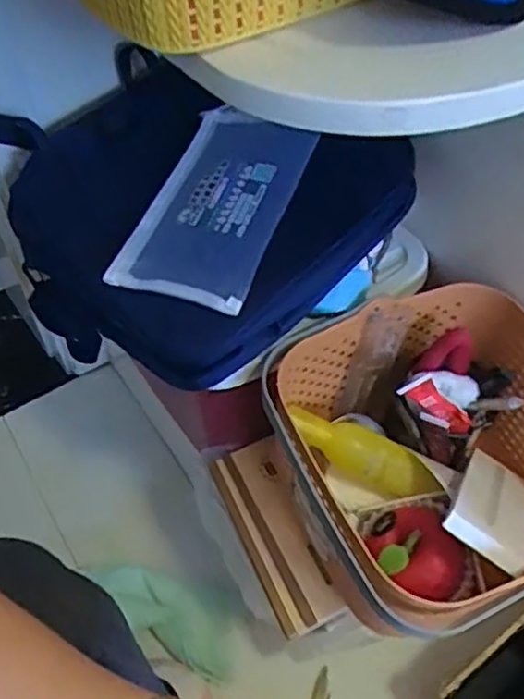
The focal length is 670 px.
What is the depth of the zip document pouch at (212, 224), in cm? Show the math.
Opposite edges: (252, 116), (170, 296)
Actual size ≈ 16.9 cm
Size in the image = √((252 - 170)² + (296 - 116)²) = 198 px
Depth = focal length × actual size / size in the image = 670 × 16.9 / 198 = 57.2 cm
